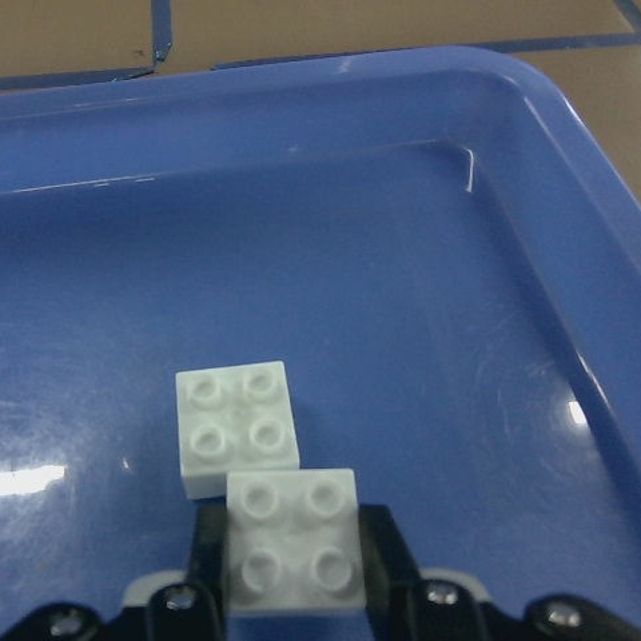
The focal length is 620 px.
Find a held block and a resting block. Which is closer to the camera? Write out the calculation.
Held block: at (294, 541), depth: about 14.5 cm
Resting block: at (235, 429), depth: about 17.0 cm
Comparison: 14.5 < 17.0
Answer: held block
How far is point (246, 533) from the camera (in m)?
0.146
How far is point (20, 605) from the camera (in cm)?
16.4
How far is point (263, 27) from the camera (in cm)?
31.4
